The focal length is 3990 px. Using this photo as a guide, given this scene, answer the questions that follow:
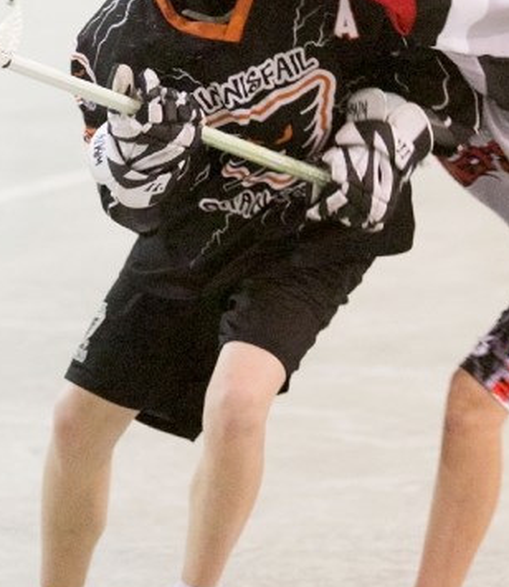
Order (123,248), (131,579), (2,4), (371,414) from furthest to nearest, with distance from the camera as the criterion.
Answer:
(2,4) → (123,248) → (371,414) → (131,579)

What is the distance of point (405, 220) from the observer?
6.43 meters

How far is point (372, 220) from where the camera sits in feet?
19.5

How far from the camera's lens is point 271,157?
233 inches

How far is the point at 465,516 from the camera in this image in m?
5.99

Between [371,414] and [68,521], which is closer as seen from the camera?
[68,521]

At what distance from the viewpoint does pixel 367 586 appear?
22.3 ft

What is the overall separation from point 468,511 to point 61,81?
36.8 inches

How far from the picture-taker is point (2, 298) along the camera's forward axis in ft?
32.7

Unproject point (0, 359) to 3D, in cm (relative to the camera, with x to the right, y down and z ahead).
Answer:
(-58, 15, 912)

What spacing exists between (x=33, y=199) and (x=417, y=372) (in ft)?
10.4

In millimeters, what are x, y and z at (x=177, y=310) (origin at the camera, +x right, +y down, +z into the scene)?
(-120, 26, 6217)

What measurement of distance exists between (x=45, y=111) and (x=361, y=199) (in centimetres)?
841

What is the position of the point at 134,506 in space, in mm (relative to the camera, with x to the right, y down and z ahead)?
(-226, 402, 7527)

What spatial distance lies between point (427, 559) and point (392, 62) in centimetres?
77

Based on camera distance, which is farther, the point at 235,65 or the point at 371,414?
the point at 371,414

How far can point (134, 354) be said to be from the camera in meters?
6.12

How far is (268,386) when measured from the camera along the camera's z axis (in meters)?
5.78

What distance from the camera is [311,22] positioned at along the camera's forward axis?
19.6 ft

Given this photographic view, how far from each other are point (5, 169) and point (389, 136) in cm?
668

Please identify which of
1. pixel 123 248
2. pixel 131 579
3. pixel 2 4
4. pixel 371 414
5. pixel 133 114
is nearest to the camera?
pixel 133 114

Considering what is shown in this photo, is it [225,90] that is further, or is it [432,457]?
[432,457]

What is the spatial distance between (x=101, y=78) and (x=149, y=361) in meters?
0.44
